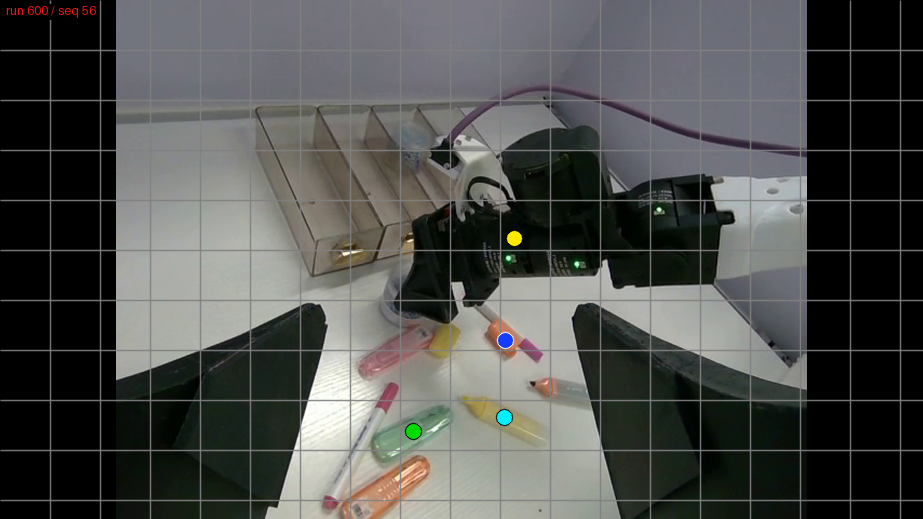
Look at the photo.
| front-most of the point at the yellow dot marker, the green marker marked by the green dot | The point at the yellow dot marker |
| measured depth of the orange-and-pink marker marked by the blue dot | 19.5 inches |
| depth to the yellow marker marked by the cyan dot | 17.3 inches |
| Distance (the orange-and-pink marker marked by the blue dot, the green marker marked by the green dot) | 6.0 inches |
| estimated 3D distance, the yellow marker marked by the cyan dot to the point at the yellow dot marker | 8.2 inches |
